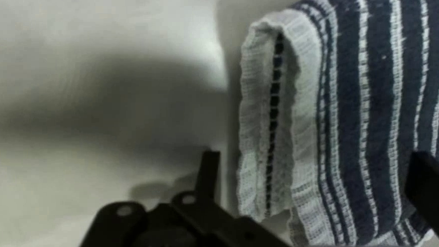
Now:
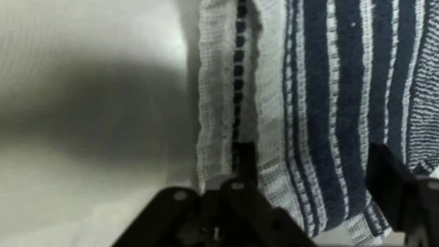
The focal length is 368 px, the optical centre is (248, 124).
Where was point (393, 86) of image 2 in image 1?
[423, 110]
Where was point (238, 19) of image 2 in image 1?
[275, 55]
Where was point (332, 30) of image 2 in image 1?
[364, 63]
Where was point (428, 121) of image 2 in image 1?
out of view
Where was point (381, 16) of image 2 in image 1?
[412, 48]
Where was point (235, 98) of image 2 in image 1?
[271, 126]
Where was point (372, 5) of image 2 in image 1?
[403, 38]
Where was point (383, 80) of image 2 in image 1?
[413, 106]
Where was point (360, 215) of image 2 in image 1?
[389, 232]
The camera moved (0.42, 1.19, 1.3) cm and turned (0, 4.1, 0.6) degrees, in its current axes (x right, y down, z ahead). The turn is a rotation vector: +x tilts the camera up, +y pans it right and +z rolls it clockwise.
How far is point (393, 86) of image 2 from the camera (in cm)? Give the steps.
Match in image 1: (423, 110)
Lens distortion: small
With the camera's turn undone = (423, 110) rotated by (0, -4.1, -0.6) degrees = (392, 109)
Parallax in y = 109 - 86 = 23 px
Pixels from centre = 109 - 124 = -15 px
Depth = (focal length * move down - pixels from centre * move ahead) / parallax = (368 * 1.19 - (-15) * 1.3) / 23 = (437.92 - (-19.5)) / 23 = 457.42 / 23 = 19.9 cm
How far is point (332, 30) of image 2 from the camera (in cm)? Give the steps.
Match in image 1: (364, 63)
Lens distortion: small
With the camera's turn undone = (364, 63) rotated by (0, -4.1, -0.6) degrees = (335, 63)
Parallax in y = 63 - 30 = 33 px
Pixels from centre = 63 - 124 = -61 px
Depth = (focal length * move down - pixels from centre * move ahead) / parallax = (368 * 1.19 - (-61) * 1.3) / 33 = (437.92 - (-79.3)) / 33 = 517.22 / 33 = 15.7 cm
